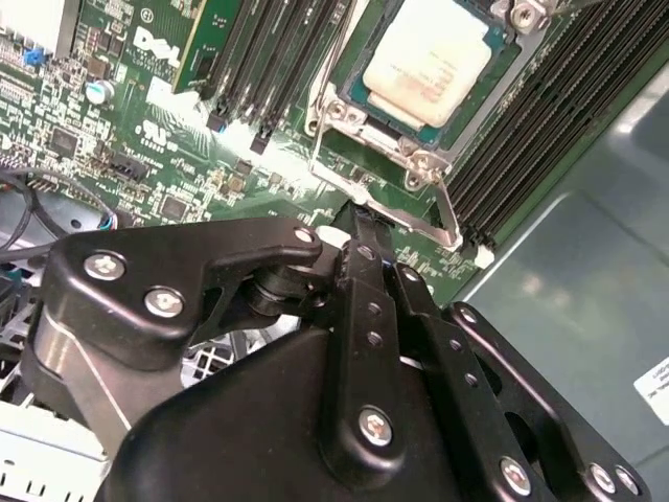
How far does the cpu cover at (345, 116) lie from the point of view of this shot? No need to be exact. about 7 inches
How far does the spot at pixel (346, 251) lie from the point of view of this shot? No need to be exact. about 5 inches
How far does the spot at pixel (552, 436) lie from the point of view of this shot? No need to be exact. about 4 inches
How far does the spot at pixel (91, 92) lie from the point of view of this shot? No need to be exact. about 7 inches
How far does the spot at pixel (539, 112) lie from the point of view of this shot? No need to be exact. about 7 inches
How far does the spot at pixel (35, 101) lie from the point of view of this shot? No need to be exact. about 7 inches
